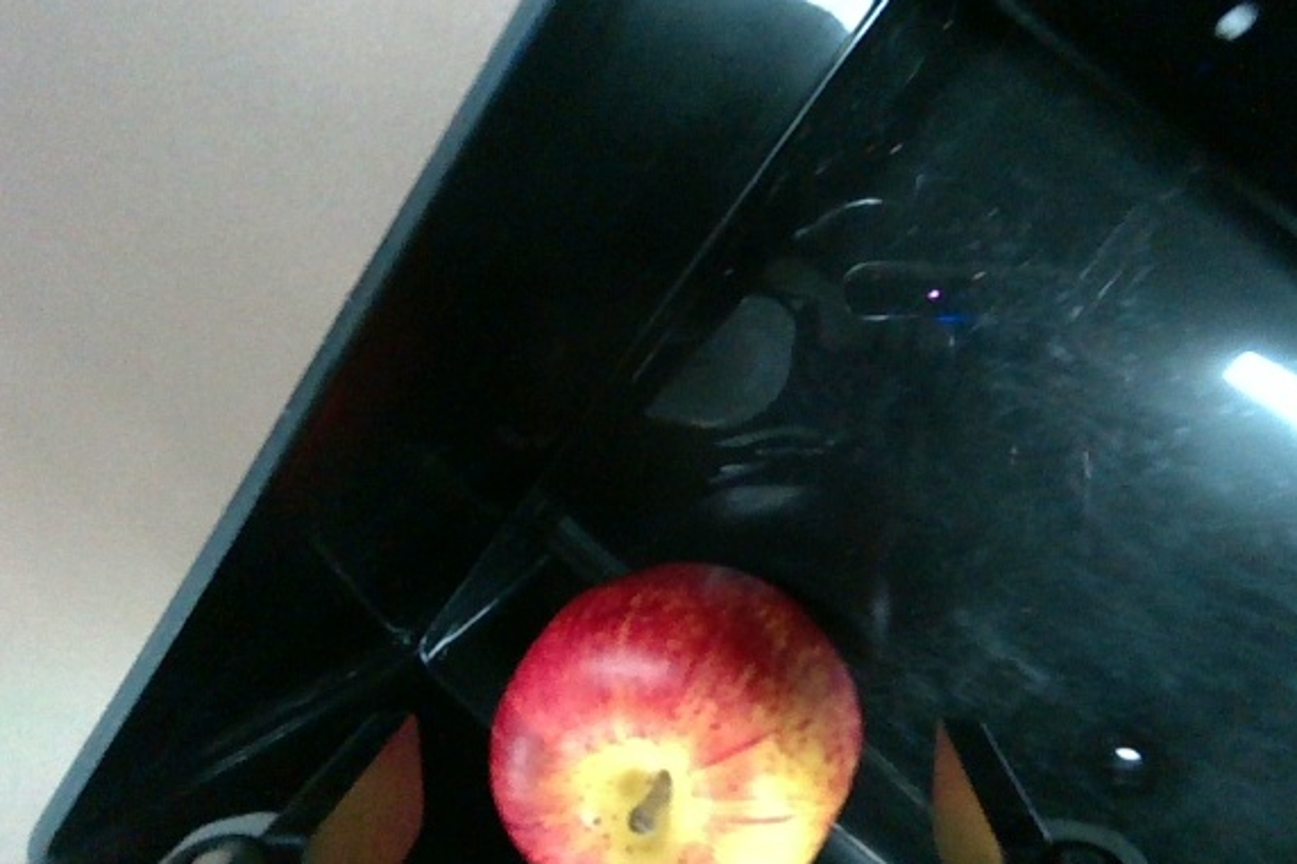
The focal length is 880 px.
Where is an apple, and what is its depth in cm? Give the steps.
Position in the image: (676, 751)
Edges: (529, 649), (821, 844)
Apparent span = √((821 - 529)² + (844 - 649)²) = 351 px
Real span ≈ 6.4 cm
Distance from the camera = focal length · real span / apparent span = 880 · 6.4 / 351 = 16.0 cm
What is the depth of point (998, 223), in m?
0.19
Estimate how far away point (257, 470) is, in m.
0.13
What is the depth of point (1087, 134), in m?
0.18
